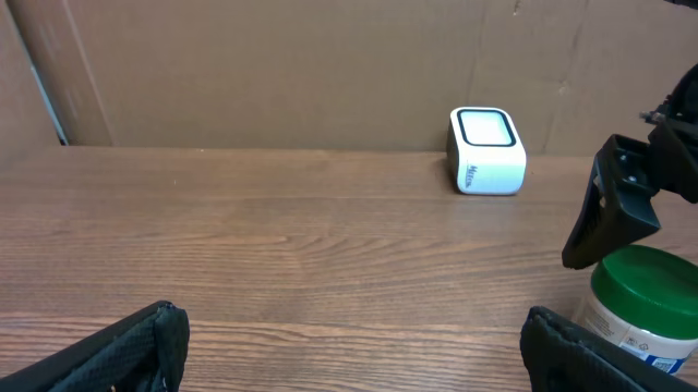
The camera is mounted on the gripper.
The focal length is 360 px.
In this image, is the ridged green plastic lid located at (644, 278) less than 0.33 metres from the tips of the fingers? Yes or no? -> yes
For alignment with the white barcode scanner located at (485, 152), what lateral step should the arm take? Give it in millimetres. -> From here, 181 millimetres right.
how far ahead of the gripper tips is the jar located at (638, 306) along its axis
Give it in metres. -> The jar located at (638, 306): 0.093 metres.
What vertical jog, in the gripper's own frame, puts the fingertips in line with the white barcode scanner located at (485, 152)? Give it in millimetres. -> The up/down move of the end effector in its own frame that lines it up with the white barcode scanner located at (485, 152) is 83 millimetres down.
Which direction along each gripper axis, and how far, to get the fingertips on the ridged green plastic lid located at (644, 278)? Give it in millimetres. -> Move 192 millimetres right, 76 millimetres down and 111 millimetres forward.
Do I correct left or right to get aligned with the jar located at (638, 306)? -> Should be right.
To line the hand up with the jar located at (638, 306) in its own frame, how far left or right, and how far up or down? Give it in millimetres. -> The sideways and vertical offset from the gripper's axis to the jar located at (638, 306) is 177 millimetres right and 83 millimetres down.
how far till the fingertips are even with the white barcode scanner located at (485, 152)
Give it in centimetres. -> Roughly 38.0 centimetres.
